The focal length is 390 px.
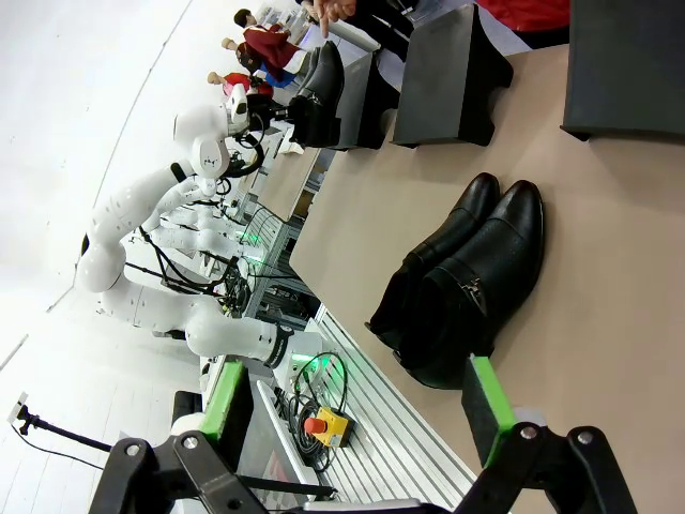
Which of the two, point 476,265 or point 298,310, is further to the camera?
point 298,310

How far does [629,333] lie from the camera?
28.6 cm

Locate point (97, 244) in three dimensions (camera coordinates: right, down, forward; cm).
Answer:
(-58.0, -4.7, 79.0)

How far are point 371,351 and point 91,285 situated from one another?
2.221 feet

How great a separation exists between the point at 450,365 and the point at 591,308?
16.7 cm

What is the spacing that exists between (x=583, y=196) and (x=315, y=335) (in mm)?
860

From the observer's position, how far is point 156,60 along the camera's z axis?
3606 mm

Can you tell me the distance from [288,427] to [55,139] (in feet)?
13.71

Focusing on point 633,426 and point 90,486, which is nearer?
point 633,426

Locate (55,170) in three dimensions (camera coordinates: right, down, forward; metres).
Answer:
(-3.173, -1.032, 3.350)

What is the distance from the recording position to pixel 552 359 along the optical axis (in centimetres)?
35.5

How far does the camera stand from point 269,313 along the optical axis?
2492mm

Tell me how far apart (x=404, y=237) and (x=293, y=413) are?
661 mm

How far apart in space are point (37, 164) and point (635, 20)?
15.796 feet

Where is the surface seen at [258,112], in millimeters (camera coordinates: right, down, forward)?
(-202, -361, 863)

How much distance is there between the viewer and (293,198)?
1943 millimetres

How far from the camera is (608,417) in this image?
0.28 metres

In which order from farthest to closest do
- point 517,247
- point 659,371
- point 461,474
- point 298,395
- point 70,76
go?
1. point 70,76
2. point 298,395
3. point 461,474
4. point 517,247
5. point 659,371

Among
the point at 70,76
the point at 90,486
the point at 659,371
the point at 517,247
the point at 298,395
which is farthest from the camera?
the point at 70,76

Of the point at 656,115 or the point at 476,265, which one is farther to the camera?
the point at 476,265

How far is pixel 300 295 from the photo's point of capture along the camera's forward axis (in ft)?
8.57

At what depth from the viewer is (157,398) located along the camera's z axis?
118.45 inches

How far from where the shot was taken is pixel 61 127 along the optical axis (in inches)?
129.57
